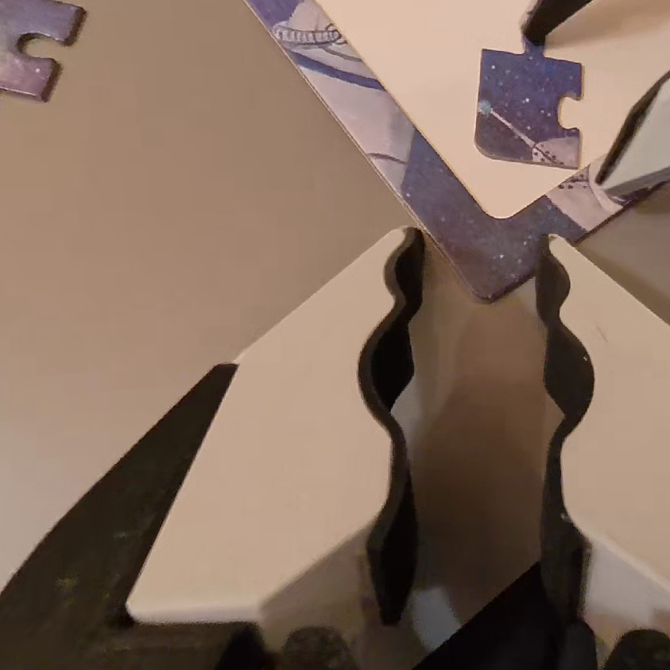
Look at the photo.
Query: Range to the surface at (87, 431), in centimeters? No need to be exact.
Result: Somewhere near 15 cm.
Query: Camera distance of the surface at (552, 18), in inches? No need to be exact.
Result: The camera is 6 in from the surface at (552, 18).
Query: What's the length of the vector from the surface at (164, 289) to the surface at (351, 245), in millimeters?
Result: Approximately 42 mm.
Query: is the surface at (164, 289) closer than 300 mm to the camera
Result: Yes
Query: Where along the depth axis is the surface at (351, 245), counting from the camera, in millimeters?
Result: The surface at (351, 245) sits about 155 mm away.
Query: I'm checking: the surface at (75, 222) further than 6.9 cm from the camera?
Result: Yes
